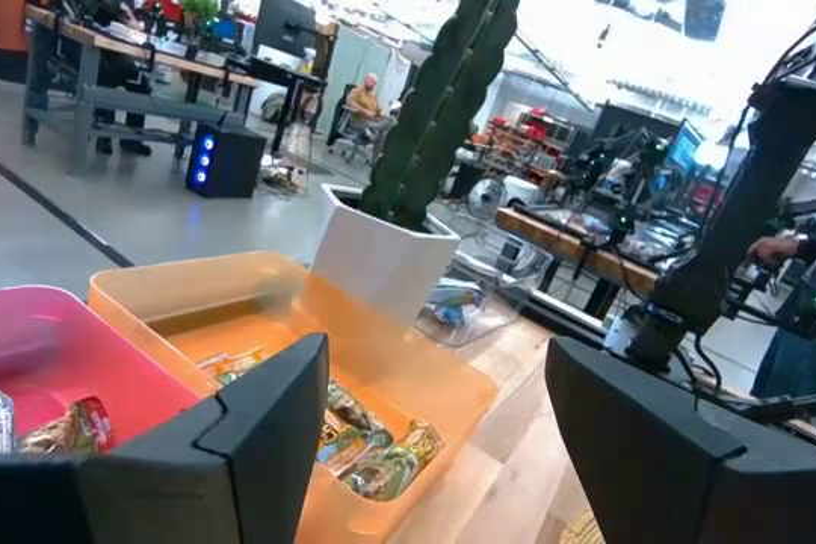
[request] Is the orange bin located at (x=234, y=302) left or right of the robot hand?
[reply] left
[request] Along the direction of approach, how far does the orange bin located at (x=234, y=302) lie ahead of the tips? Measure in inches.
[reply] 12.9 inches
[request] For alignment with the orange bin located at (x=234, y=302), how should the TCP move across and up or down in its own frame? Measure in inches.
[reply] 6.7 inches to the left; 4.9 inches down
